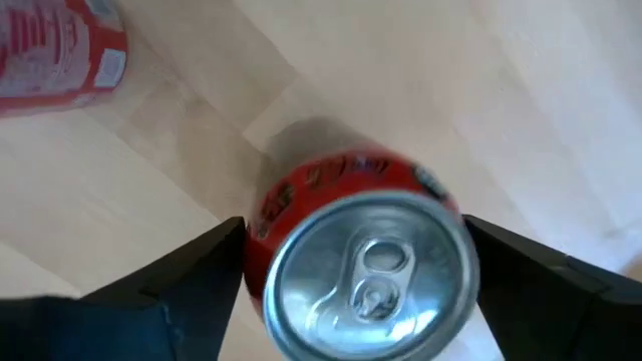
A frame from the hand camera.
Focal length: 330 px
- Please estimate the fingertips' distance from the red canned beverage @ (362, 271). I need it in millimeters. Tell me briefly.
- About 23 mm straight-line.
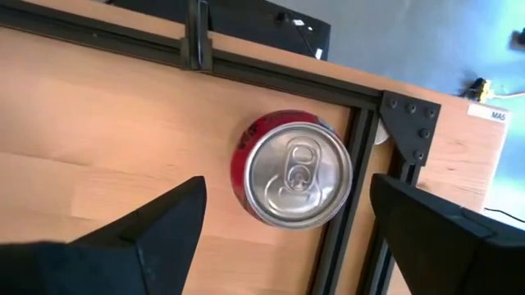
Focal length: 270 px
- Please estimate the fingertips' distance from the red can @ (296, 170). I need it in millimeters. Tell me briefly.
- About 23 mm straight-line.
